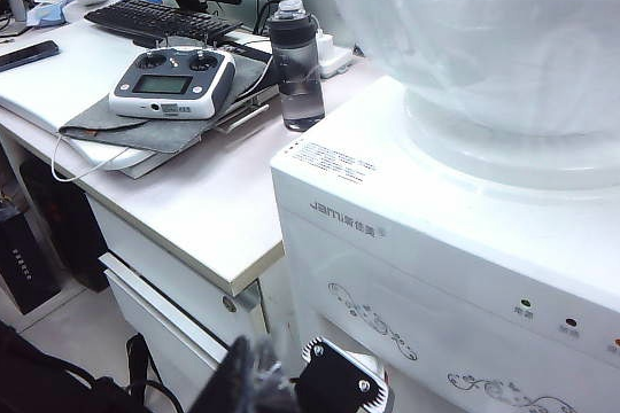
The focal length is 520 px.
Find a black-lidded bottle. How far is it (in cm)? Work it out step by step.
Position in the image: (292, 24)
Opposite edges: (277, 68), (317, 62)
Apparent size = √((317 − 277)² + (68 − 62)²) = 40 px
Physical size ≈ 6.2 cm
Depth = focal length × physical size / apparent size = 520 × 6.2 / 40 = 80.6 cm
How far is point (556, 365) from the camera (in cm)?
29.9
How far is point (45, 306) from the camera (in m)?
1.549
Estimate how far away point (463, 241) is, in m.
0.310
